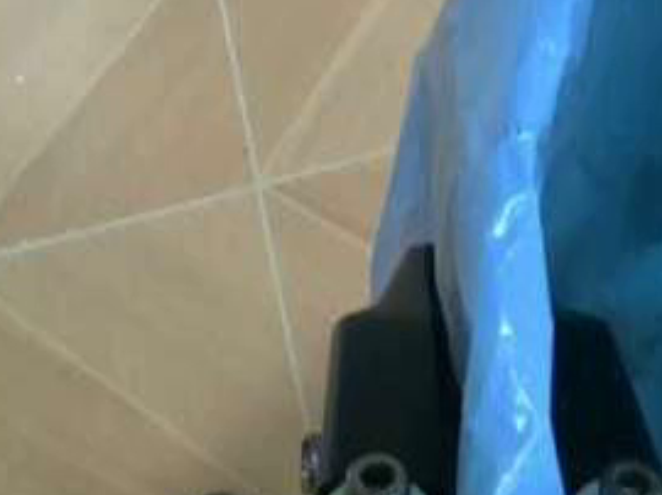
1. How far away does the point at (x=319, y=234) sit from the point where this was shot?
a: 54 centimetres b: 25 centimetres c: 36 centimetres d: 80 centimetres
a
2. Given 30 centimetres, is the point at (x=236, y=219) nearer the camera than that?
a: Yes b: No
b
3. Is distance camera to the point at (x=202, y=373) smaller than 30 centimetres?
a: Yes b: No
b
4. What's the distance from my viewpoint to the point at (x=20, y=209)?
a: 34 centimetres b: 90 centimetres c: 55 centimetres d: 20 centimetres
c
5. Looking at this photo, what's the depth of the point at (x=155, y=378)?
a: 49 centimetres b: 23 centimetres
a
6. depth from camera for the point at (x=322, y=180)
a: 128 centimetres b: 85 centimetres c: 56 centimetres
c
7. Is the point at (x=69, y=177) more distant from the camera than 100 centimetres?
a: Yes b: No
b
